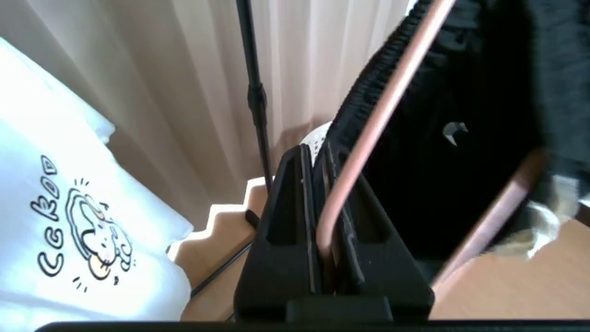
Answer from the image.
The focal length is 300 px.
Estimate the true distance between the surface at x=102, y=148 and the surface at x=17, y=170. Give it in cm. 18.6 cm
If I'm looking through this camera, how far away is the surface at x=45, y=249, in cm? 35.5 cm
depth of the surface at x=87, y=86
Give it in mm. 534 mm
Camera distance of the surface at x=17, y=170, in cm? 35.5 cm
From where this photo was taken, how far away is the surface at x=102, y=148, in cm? 53.7 cm
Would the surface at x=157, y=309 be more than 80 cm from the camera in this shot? no
